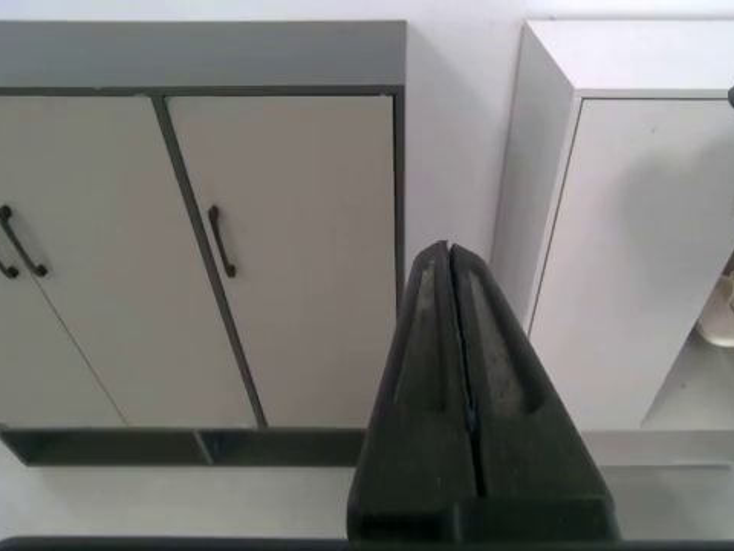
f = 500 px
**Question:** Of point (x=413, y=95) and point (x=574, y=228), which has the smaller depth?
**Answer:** Point (x=574, y=228)

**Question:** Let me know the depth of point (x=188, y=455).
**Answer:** Approx. 1.013 meters

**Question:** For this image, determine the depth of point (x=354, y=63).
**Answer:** Approx. 0.573 meters

